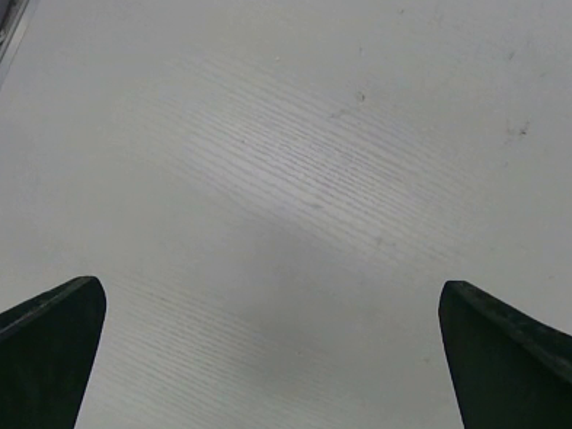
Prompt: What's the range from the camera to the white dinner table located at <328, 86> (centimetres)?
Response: 32.8

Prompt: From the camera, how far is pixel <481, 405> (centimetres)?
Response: 11.7

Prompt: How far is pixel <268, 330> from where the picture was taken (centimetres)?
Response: 32.9

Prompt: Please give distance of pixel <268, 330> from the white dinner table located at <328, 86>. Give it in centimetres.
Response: 14.5

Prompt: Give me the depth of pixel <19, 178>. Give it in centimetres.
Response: 33.0

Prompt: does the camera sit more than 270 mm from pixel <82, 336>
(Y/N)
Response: N

